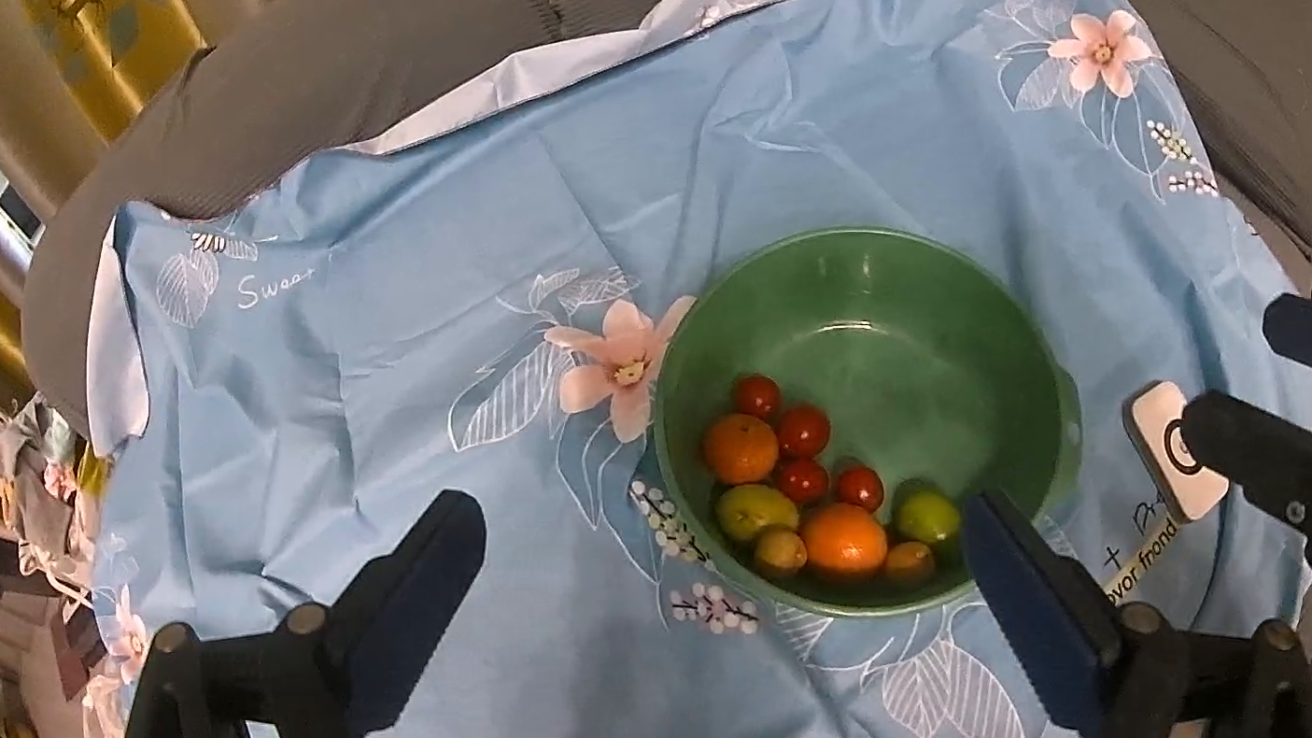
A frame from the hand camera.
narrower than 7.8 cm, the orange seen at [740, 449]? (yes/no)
yes
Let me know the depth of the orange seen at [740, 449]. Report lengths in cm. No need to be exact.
about 30 cm
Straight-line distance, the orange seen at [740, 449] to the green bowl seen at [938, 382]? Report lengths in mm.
about 132 mm
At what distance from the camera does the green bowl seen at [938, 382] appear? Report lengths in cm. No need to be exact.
about 34 cm
